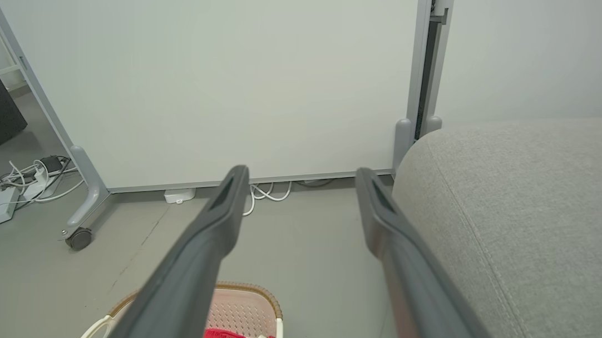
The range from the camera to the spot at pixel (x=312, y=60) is 24.8 inches.
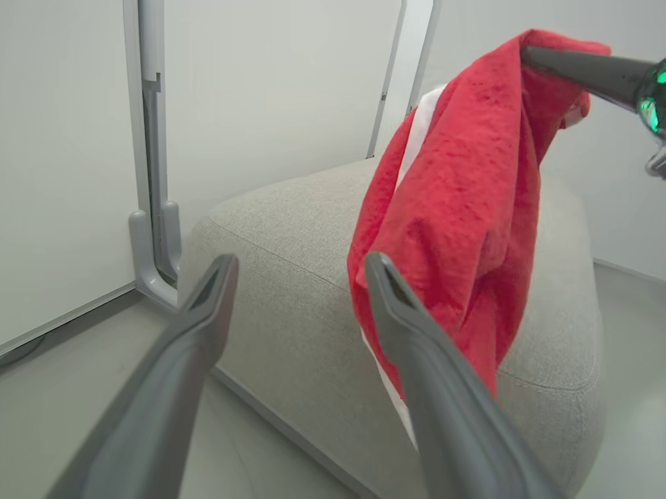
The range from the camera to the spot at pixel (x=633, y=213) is 45.4 inches.
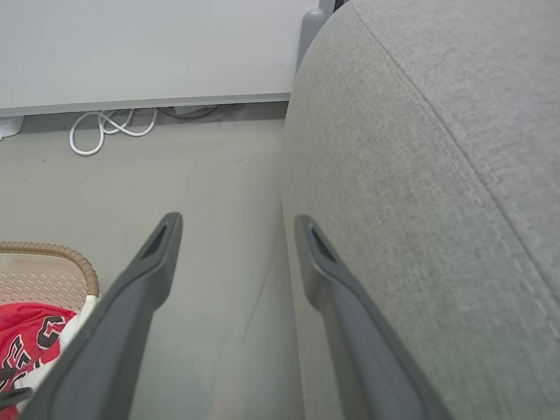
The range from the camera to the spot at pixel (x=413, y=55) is 6.9 inches.
